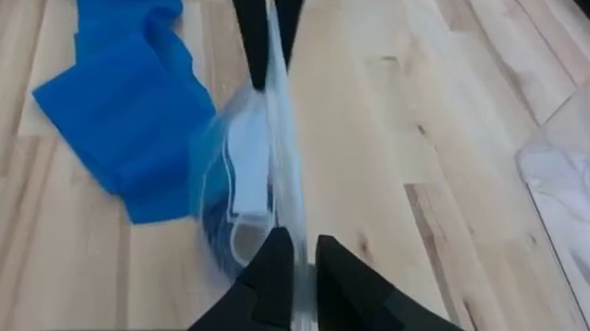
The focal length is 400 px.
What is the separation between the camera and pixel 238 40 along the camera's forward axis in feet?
1.31

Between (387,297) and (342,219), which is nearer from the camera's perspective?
(387,297)

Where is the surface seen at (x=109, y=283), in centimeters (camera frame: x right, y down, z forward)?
(-12.2, 7.8, 24.8)

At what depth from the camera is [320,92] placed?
1.257 feet

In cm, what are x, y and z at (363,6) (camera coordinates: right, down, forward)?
(7.8, -18.5, 47.3)

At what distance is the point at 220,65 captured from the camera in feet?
1.23

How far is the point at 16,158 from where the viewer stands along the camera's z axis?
27.9 centimetres

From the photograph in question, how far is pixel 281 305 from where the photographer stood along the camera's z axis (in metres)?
0.07

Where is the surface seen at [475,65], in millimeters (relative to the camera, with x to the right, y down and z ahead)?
(199, -111, 457)

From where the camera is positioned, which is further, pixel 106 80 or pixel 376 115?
pixel 376 115

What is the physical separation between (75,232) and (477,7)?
0.52 meters

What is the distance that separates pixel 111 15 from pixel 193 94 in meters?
0.12

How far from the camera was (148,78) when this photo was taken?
0.33 m

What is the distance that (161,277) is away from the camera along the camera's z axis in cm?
25.7

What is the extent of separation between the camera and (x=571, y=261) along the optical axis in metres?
0.34

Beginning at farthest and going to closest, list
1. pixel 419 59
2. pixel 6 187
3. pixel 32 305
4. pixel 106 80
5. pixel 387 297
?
1. pixel 419 59
2. pixel 106 80
3. pixel 6 187
4. pixel 32 305
5. pixel 387 297

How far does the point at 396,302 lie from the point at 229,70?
1.098 ft

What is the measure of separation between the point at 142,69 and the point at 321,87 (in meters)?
0.17

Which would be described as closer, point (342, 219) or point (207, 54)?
point (342, 219)

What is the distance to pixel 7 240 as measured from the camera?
247 millimetres

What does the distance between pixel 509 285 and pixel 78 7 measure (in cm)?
45.4

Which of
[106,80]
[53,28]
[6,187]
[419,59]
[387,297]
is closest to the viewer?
[387,297]

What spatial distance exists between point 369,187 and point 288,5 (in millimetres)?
236
